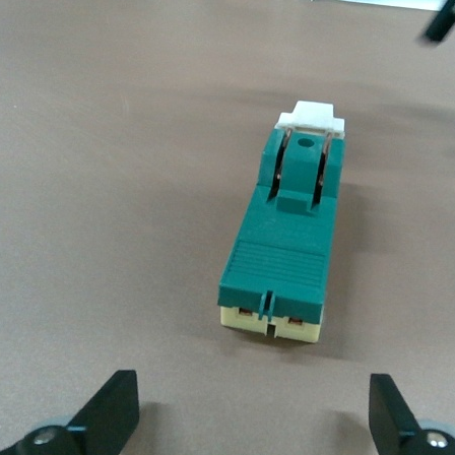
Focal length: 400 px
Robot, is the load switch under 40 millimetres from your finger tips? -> nope
